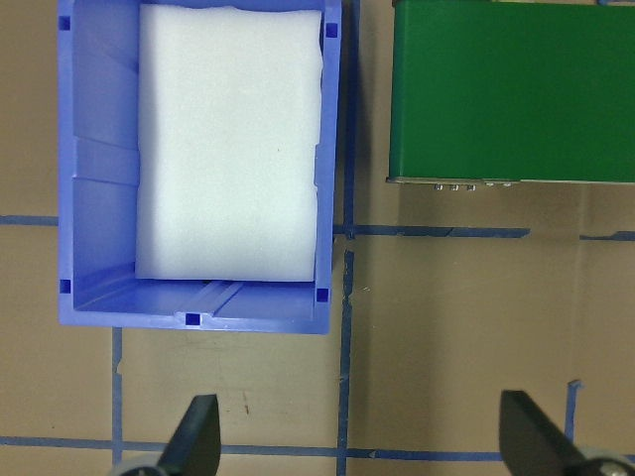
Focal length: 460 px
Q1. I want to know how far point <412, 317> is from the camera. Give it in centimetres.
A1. 47.6

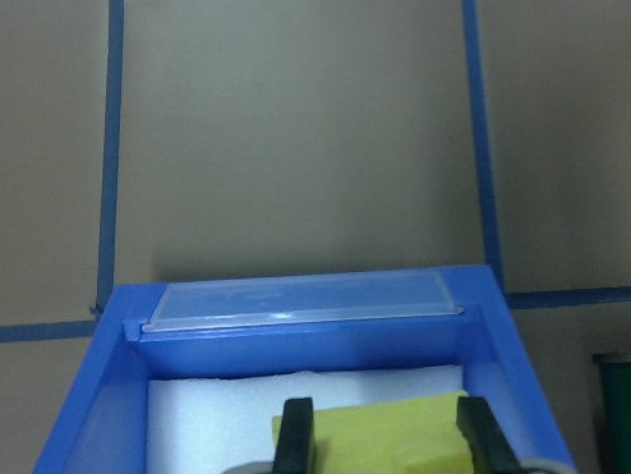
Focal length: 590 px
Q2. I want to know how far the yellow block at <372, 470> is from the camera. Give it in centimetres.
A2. 13.2

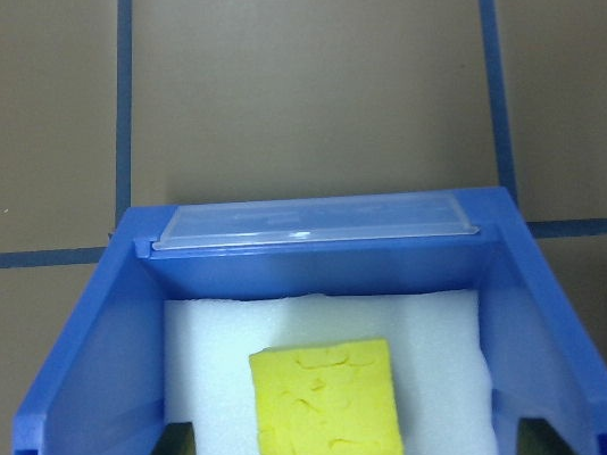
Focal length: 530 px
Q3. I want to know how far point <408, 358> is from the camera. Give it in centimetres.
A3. 27.2

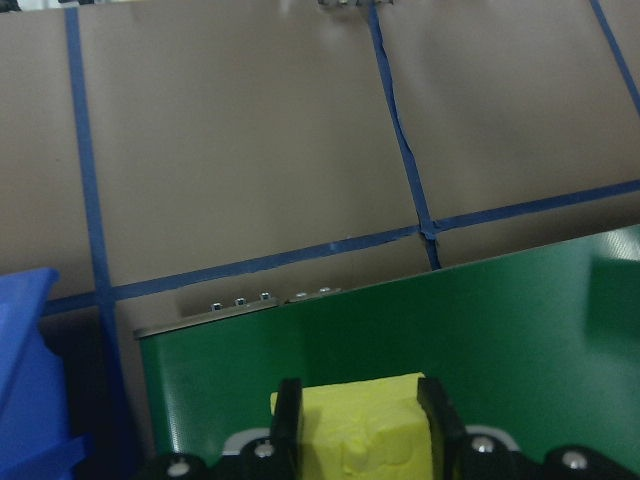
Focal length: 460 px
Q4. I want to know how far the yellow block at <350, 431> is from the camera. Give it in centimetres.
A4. 13.4

